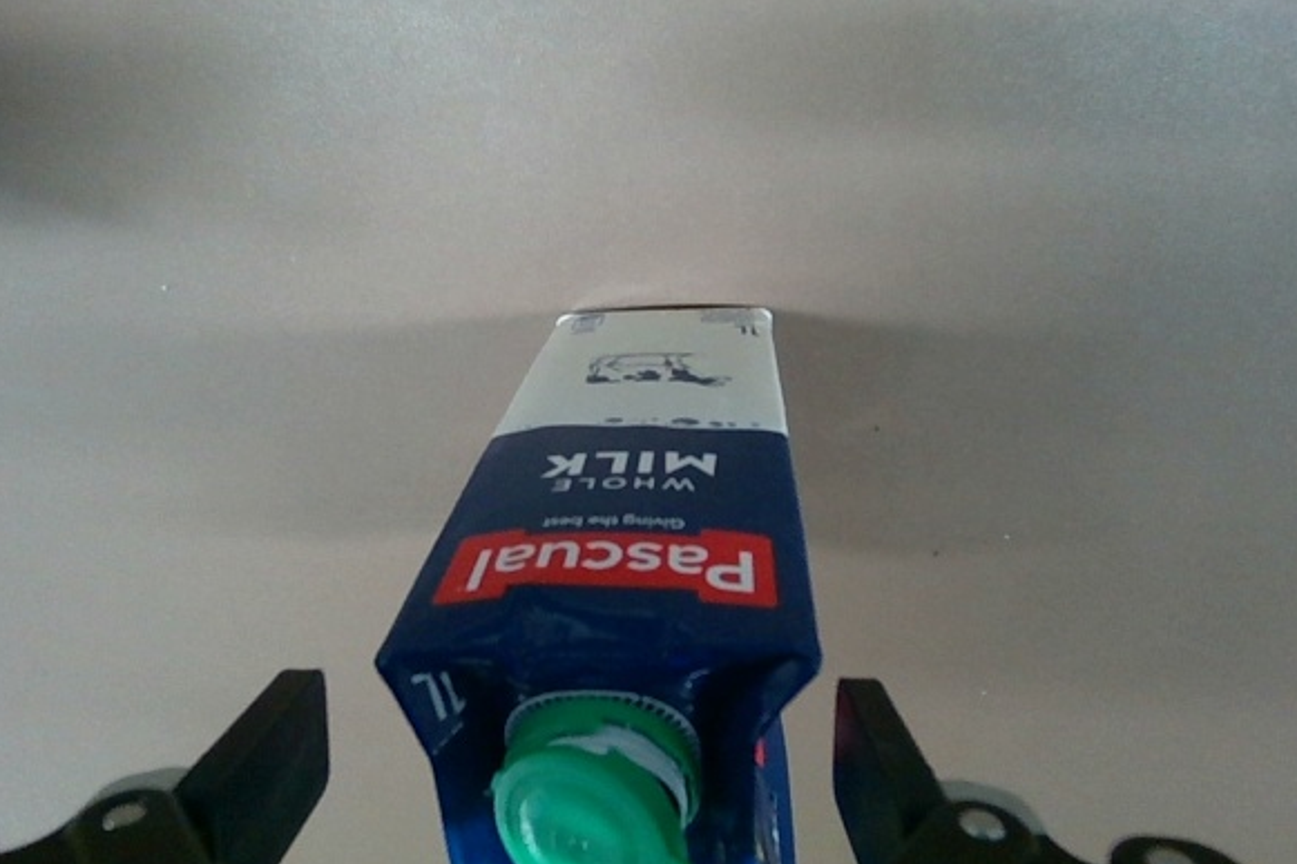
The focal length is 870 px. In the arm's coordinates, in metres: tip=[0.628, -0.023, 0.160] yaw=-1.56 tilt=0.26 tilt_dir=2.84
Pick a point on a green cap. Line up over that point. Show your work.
Green cap: pixel (597, 784)
Going straight down, the gripper lands at: (644, 417)
Error right in the picture ~ 0.009 m (as if seen from straight overhead; perspective puts the point's pixel left of the landing spot)
Error up in the picture ~ 0.024 m (as if seen from straight overhead; perspective puts the point's pixel below the landing spot)
Picture right, in the arm's axes = (cos(yaw), sin(yaw)) = (cos(-1.56), sin(-1.56)) = (0.011, -1.000)
Picture up, in the arm's axes = (-sin(yaw), cos(yaw)) = (1.000, 0.011)
Move = error right * picture right + error up * picture up = 0.009 * (0.011, -1.000) + 0.024 * (1.000, 0.011) = (0.024, -0.009) m
Goal = tip + move = (0.628, -0.023) + (0.024, -0.009) = (0.652, -0.032) m
Length of the move = sqrt(0.024**2 + (-0.009)**2) = 0.026 m
Already lined up (within 0.02 m)? 0.026 >= 0.02, so no
